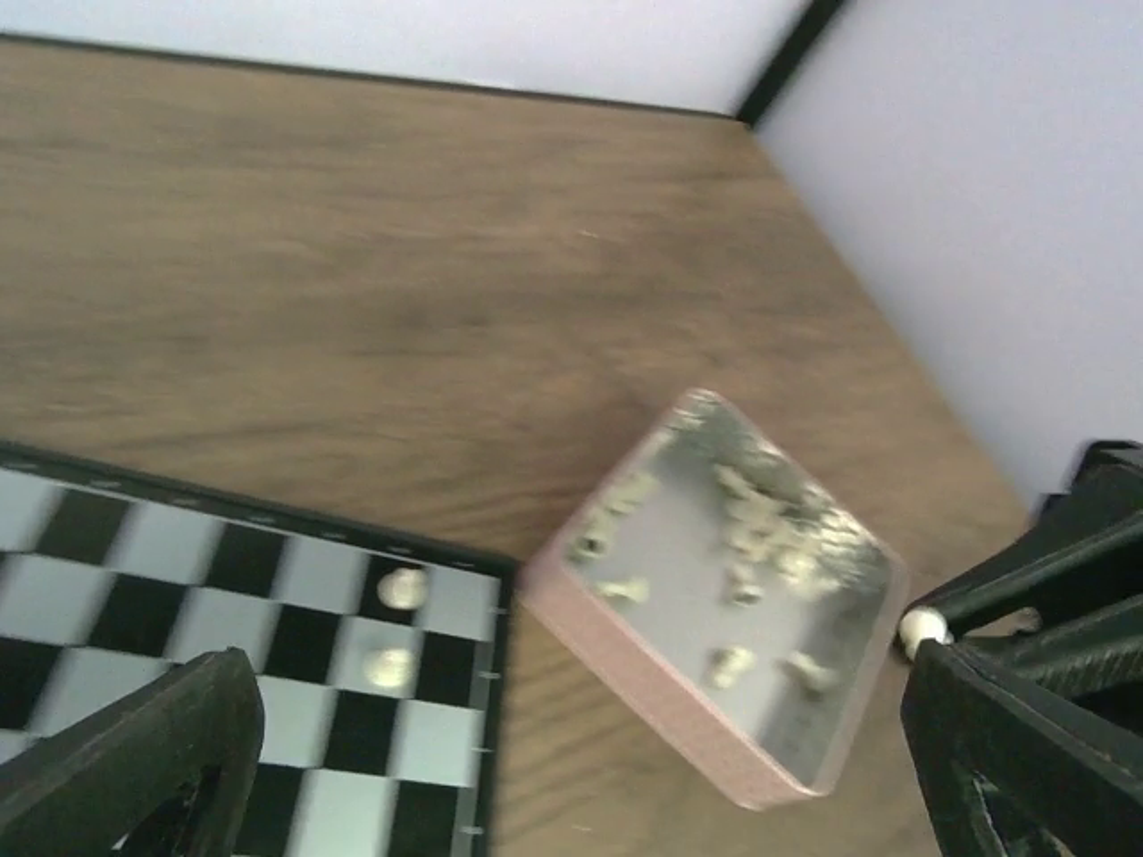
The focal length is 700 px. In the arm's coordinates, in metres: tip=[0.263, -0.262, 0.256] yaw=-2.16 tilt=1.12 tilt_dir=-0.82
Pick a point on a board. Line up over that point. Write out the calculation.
Board: pixel (133, 572)
Going straight down, the gripper lands at: (332, 855)
Error right in the image ≈ -0.100 m
Error up in the image ≈ 0.096 m
Image right, in the arm's axes = (cos(yaw), sin(yaw)) = (cos(-2.16), sin(-2.16)) = (-0.556, -0.831)
Image up, in the arm's axes = (-sin(yaw), cos(yaw)) = (0.831, -0.556)
Move = error right × image right + error up × image up = -0.100 × (-0.556, -0.831) + 0.096 × (0.831, -0.556) = (0.135, 0.030) m
Target = tip + move = (0.263, -0.262) + (0.135, 0.030) = (0.398, -0.232) m
Distance to move = √(0.135² + 0.030²) = 0.138 m
Lined up already (within 0.02 m)? 0.138 ≥ 0.02, so no
